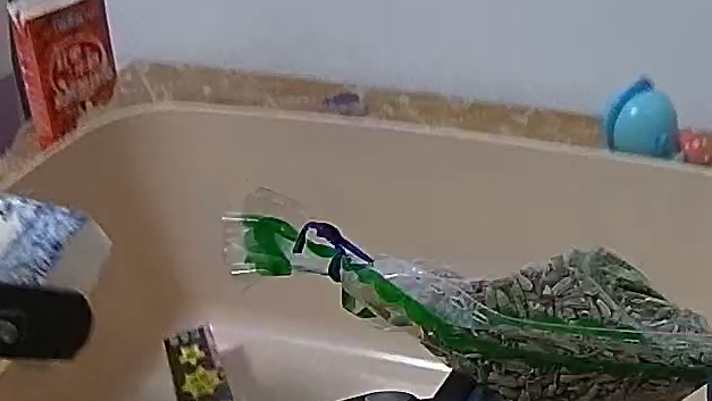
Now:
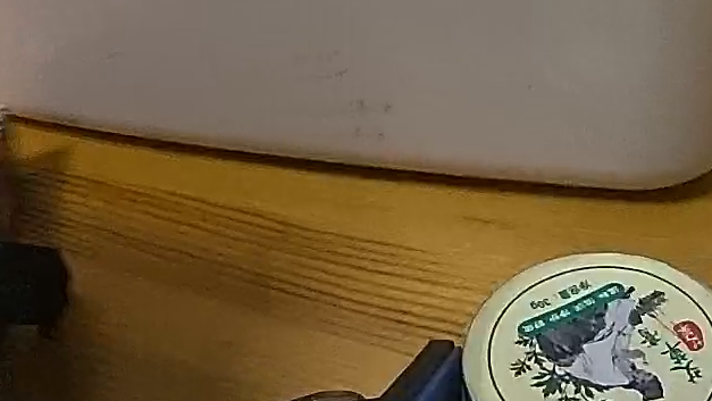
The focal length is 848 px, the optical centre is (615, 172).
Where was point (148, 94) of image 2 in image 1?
out of view
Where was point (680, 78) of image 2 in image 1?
out of view
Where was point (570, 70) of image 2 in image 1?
out of view
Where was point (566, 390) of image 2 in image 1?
out of view
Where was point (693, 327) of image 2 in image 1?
out of view
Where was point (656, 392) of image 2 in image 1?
out of view
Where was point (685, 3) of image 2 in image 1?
out of view
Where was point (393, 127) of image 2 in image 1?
out of view
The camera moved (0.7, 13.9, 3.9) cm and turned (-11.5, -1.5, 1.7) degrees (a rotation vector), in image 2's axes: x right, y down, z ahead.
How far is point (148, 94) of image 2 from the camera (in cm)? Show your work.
Match in image 1: out of view, so can't triangulate
Depth ≈ 19.5 cm
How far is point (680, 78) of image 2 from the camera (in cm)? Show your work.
Match in image 1: out of view, so can't triangulate
Depth ≈ 18.0 cm
